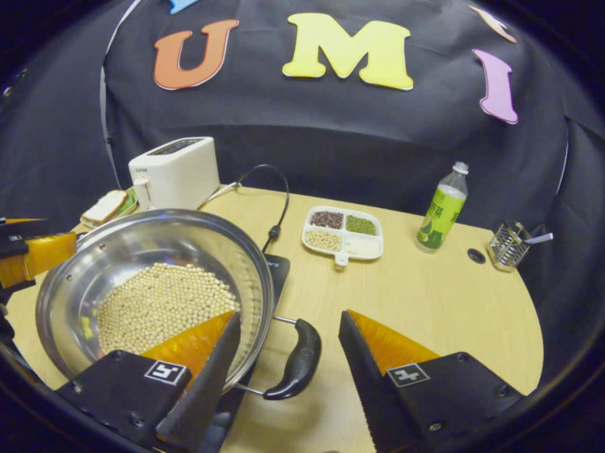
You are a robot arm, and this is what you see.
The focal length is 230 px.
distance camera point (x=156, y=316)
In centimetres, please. It's roughly 19 cm from the lens.
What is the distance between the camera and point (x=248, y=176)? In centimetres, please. Close to 60 cm.
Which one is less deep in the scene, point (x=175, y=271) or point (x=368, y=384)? Closer: point (x=368, y=384)
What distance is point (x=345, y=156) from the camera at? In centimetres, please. I'd estimate 59 cm.
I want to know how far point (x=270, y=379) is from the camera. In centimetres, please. Estimated at 21 cm.
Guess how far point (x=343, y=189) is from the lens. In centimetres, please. That's 64 cm.
